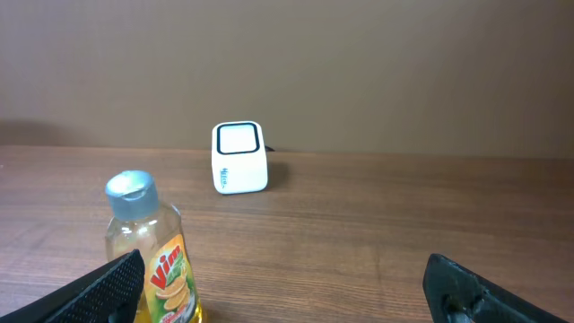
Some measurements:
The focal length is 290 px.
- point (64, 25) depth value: 581mm.
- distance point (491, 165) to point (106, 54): 808mm.
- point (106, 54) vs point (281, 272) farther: Point (106, 54).
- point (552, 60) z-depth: 506mm.
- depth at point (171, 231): 219mm.
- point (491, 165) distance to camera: 564mm.
